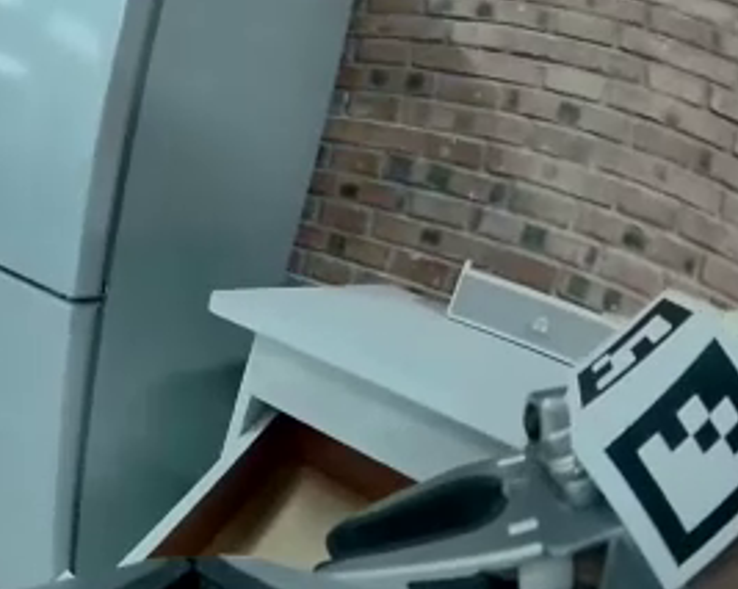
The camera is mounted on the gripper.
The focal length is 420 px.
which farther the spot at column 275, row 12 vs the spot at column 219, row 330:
The spot at column 219, row 330.
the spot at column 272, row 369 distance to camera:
36.9 cm.
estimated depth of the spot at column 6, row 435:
39.7 cm.
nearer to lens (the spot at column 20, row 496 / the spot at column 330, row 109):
The spot at column 20, row 496.
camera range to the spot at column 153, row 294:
48.1 cm.
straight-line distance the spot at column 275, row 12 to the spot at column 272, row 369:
52.1 cm.
